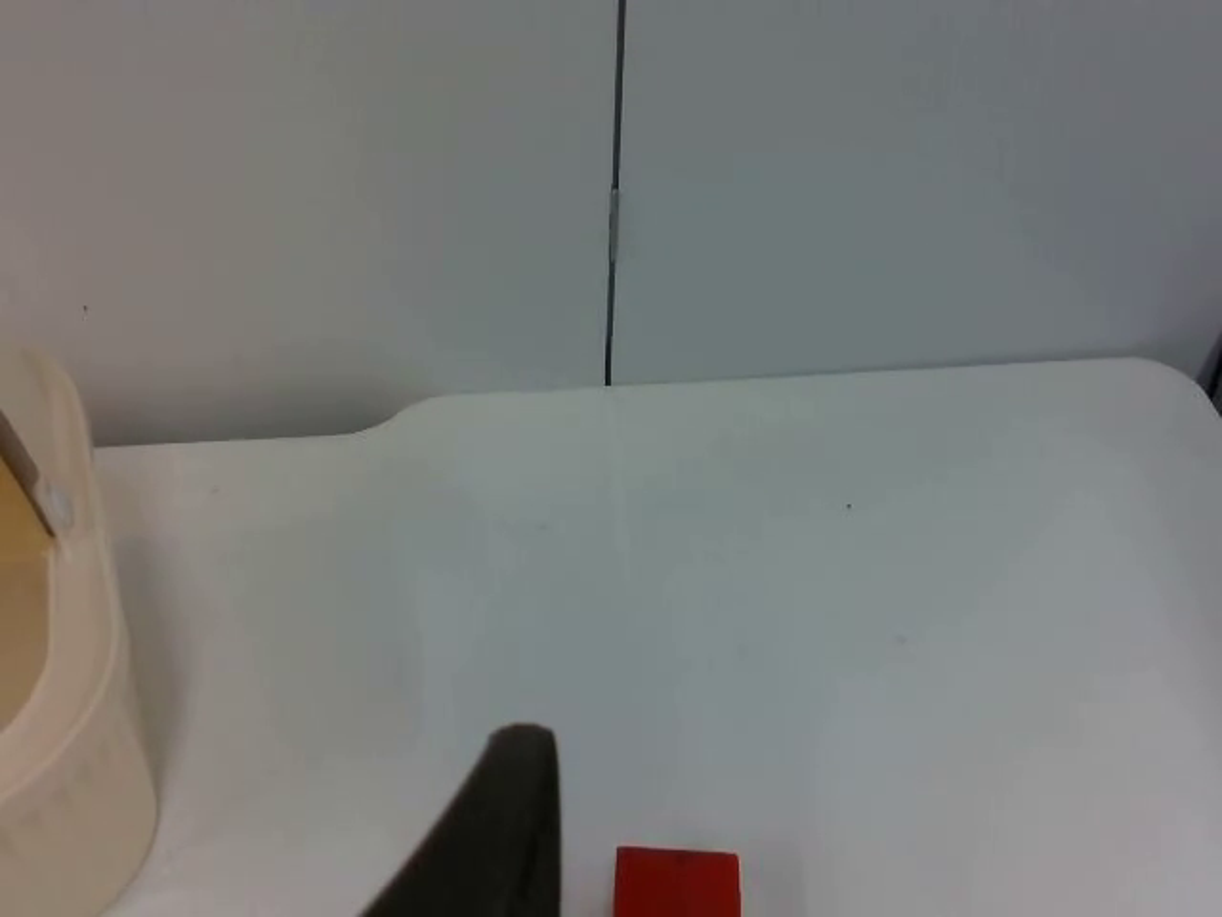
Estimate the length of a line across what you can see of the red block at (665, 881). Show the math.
True size ~ 4.9 cm
Edges: (615, 881), (739, 881)
Apparent size = 739 - 615 = 124 px
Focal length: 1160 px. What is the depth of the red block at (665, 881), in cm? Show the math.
Depth = focal length * true size / apparent size = 1160 * 4.9 / 124 = 45.8 cm
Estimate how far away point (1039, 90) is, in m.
0.583
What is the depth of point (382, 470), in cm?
66.4
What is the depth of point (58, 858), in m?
0.435
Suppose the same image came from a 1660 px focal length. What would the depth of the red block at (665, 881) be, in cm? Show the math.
Depth = focal length * true size / apparent size = 1660 * 4.9 / 124 = 65.6 cm
